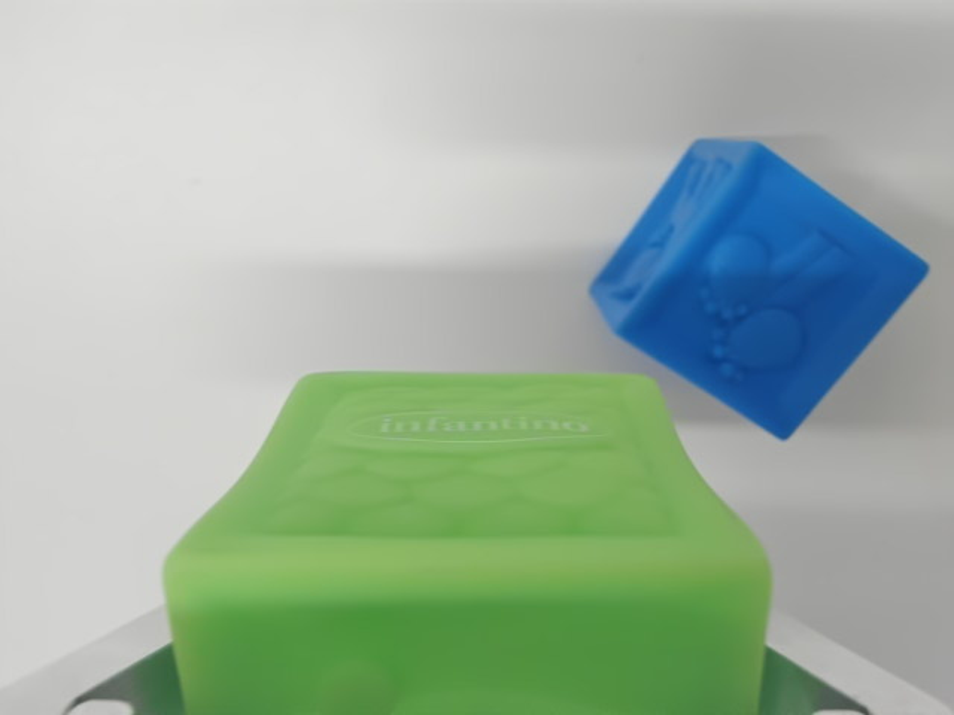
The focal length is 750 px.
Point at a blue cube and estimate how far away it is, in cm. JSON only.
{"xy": [750, 282], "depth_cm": 18.2}
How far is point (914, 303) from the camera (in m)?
0.234
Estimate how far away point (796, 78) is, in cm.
21.5
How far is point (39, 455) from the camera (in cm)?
24.7
